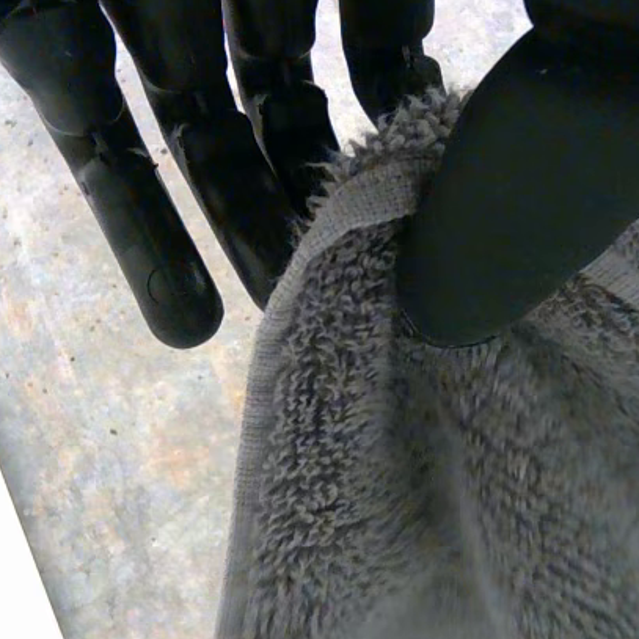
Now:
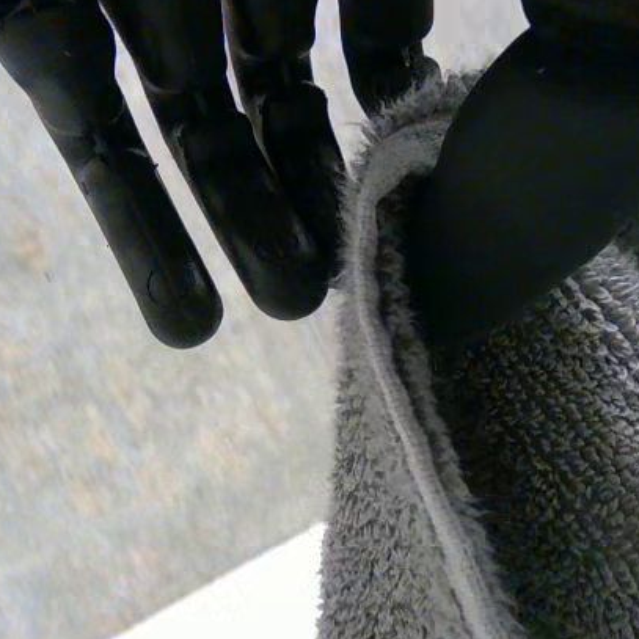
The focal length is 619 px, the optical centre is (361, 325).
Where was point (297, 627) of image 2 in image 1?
out of view
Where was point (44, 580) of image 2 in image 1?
out of view
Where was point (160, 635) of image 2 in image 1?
out of view
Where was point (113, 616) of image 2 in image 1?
out of view
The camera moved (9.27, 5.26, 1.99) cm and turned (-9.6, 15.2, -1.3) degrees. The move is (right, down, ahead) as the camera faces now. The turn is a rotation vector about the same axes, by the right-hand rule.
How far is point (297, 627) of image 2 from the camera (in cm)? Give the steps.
Match in image 1: out of view, so can't triangulate
Estimated depth ~ 54.2 cm
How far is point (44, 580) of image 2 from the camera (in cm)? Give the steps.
Match in image 1: out of view, so can't triangulate
Estimated depth ~ 63.1 cm
